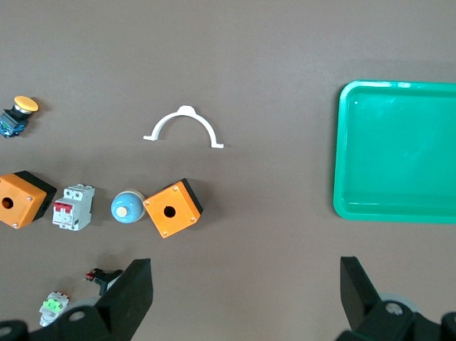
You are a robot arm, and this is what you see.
Fingertips to the orange box seen at column 174, row 208: how far?
Answer:
It measures 440 millimetres.
